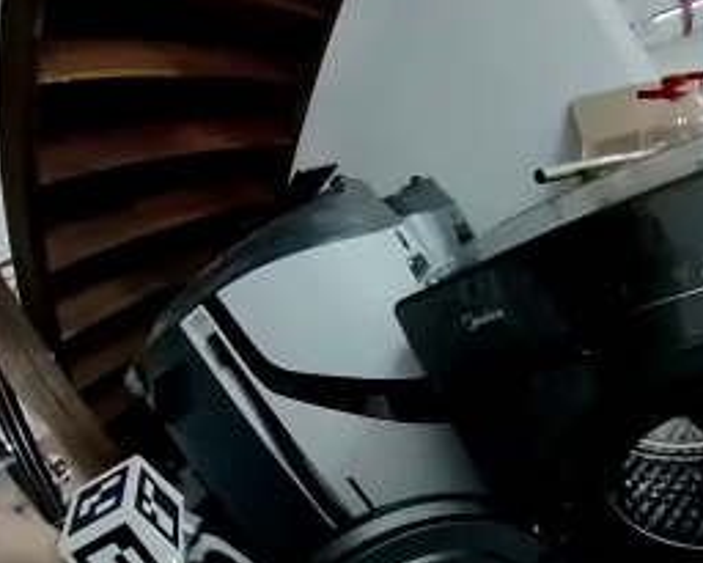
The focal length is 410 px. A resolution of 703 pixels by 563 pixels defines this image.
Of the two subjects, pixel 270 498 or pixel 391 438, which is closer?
pixel 391 438

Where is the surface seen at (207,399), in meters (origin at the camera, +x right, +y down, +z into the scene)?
(-0.300, 0.227, 0.814)

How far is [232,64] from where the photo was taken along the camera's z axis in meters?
1.547

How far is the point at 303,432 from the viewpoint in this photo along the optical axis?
28.91 inches

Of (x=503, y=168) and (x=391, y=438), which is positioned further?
(x=503, y=168)

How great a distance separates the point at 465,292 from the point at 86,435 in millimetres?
1419

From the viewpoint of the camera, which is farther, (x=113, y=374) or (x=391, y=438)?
(x=113, y=374)

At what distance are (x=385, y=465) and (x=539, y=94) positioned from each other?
1529mm

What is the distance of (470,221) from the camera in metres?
1.769

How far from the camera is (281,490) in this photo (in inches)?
31.06

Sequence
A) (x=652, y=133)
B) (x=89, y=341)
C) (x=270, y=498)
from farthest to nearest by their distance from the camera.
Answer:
(x=89, y=341)
(x=652, y=133)
(x=270, y=498)

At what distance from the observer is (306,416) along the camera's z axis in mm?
728

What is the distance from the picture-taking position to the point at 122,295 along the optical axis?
1549 millimetres

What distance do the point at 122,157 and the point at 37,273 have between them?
1.429 feet

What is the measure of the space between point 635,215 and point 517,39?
1.575 meters

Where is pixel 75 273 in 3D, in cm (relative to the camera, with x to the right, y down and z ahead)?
(-93.7, -7.5, 135.5)

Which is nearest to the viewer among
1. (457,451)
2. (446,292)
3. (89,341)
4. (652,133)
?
(446,292)

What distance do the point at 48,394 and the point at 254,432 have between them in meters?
0.957

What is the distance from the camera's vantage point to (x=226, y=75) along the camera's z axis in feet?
4.952

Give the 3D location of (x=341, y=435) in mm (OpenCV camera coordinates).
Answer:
(-22, 273, 713)

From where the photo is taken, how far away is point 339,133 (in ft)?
6.308

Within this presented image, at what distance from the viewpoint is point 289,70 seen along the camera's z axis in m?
1.838

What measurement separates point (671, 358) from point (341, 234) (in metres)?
0.557
